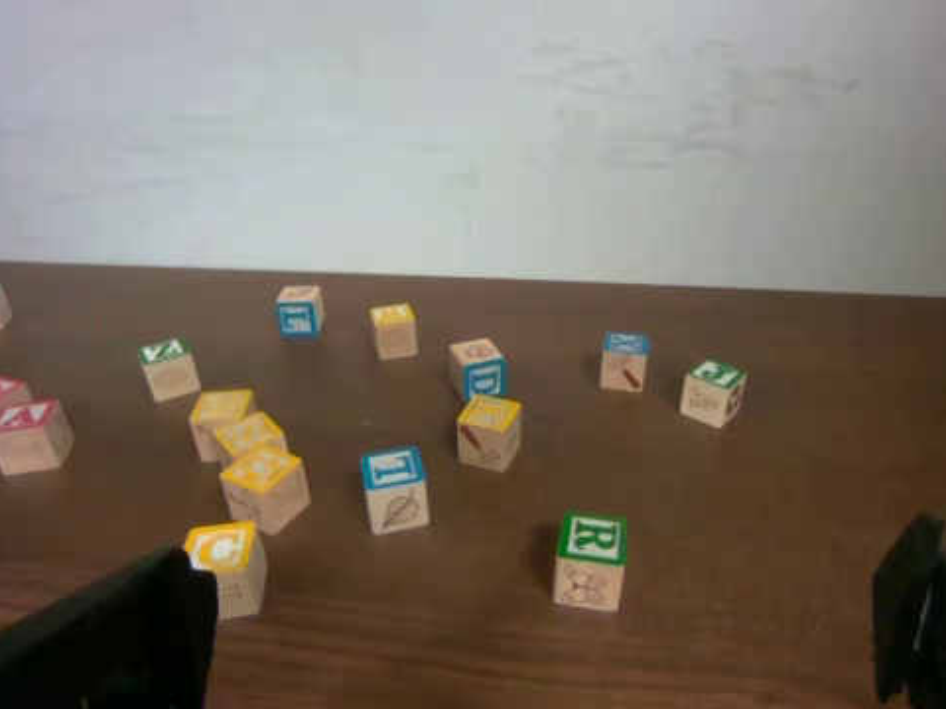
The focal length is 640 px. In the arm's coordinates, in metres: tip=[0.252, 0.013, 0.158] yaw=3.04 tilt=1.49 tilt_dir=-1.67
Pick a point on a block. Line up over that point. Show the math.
Block: pixel (225, 544)
Spot straight below the gripper: below the picture
Gap right in the picture ≈ -0.131 m
Gap up in the picture ≈ 0.141 m
Picture right, in the arm's axes = (cos(yaw), sin(yaw)) = (cos(3.04), sin(3.04)) = (-0.995, 0.101)
Picture up, in the arm's axes = (-sin(yaw), cos(yaw)) = (-0.101, -0.995)
Move = gap right · picture right + gap up · picture up = -0.131 · (-0.995, 0.101) + 0.141 · (-0.101, -0.995) = (0.116, -0.154) m
New position = tip + move = (0.252, 0.013) + (0.116, -0.154) = (0.368, -0.141) m
Length of the move = √(0.116² + (-0.154)²) = 0.193 m
Lined up already (within 0.02 m)? 0.193 ≥ 0.02, so no
